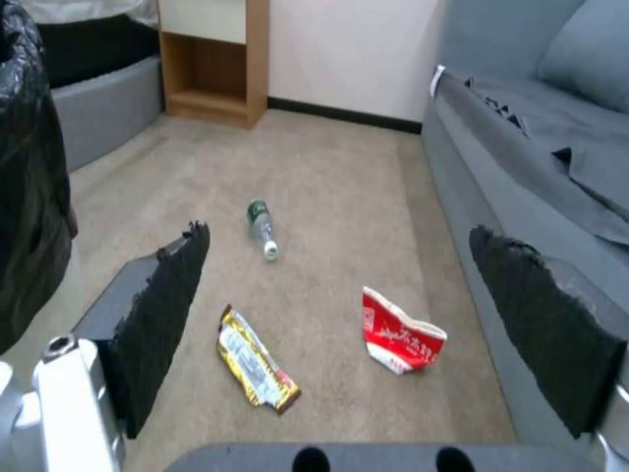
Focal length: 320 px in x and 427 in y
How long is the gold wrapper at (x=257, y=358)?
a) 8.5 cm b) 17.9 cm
b)
